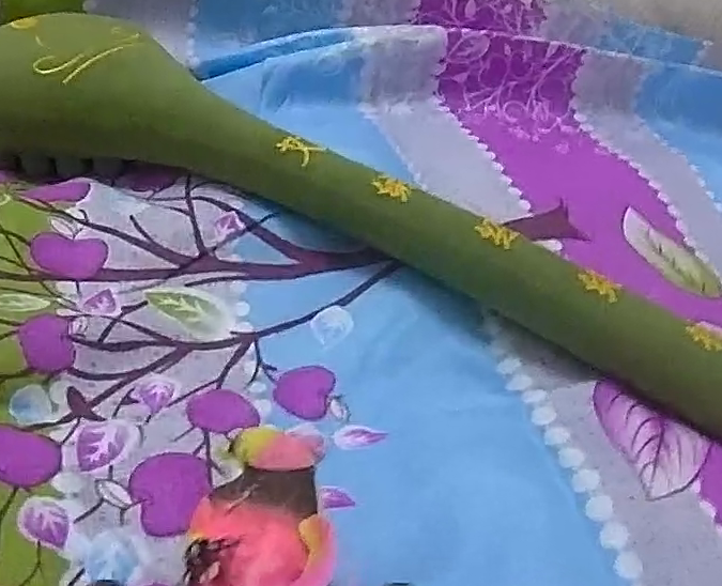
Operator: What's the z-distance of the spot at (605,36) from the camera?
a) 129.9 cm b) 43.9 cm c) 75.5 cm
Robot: b
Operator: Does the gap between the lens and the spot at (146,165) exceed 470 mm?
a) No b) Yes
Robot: a
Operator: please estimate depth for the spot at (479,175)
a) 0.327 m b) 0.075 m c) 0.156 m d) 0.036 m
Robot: a
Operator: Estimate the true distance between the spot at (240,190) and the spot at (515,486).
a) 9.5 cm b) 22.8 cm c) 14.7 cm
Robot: c
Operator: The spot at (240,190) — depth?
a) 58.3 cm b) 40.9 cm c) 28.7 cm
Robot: c
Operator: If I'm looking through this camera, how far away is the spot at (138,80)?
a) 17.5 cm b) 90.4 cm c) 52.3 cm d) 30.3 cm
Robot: d
